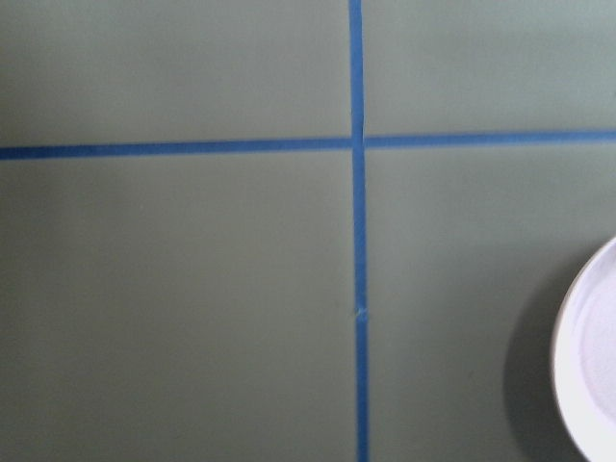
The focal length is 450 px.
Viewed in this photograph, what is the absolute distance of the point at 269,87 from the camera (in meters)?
0.352

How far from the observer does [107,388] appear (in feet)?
1.190

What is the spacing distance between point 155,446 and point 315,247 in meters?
0.208

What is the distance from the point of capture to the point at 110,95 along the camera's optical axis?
35.2cm

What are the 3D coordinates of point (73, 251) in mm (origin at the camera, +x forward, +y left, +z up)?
(357, 187, -14)

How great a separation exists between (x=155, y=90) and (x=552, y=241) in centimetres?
33.8

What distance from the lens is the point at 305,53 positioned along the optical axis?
351 millimetres

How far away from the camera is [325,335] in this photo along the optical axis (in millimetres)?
362

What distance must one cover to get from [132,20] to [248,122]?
12.0cm

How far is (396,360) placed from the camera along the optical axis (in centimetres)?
36.3

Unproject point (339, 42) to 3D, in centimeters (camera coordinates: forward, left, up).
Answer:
(35.1, -2.4, 14.9)

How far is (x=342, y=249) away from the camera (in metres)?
0.359

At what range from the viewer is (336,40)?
13.80 inches

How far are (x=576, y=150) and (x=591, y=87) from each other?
0.169 ft

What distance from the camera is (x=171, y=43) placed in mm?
350

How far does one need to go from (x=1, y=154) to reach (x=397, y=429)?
388 millimetres

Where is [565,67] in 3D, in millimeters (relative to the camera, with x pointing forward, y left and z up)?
(353, -203, 131)

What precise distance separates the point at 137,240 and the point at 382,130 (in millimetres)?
214
